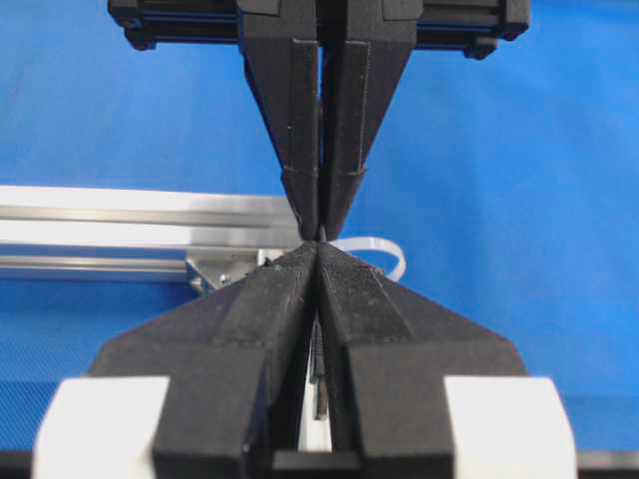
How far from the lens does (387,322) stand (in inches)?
3.40

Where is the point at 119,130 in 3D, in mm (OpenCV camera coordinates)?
(-97, -54, 326)

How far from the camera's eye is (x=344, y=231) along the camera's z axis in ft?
1.004

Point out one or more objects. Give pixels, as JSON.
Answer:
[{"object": "plug", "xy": [319, 384]}]

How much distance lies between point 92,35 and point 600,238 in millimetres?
300

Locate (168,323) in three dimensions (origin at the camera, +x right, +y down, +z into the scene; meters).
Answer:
(-0.019, 0.012, 0.084)

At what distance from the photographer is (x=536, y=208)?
1.075 ft

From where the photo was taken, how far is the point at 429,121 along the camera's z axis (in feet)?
1.167

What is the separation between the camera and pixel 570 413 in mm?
264

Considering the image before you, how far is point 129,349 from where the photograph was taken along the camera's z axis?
7.4 centimetres

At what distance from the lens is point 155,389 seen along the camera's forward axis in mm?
67

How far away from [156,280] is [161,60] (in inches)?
5.70

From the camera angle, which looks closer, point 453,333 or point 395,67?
point 453,333

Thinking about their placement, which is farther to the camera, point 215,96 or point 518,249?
point 215,96

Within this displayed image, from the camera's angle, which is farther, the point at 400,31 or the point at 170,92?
the point at 170,92

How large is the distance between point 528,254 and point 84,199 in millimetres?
208

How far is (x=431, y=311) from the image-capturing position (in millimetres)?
91

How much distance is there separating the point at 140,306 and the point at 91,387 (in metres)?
0.212
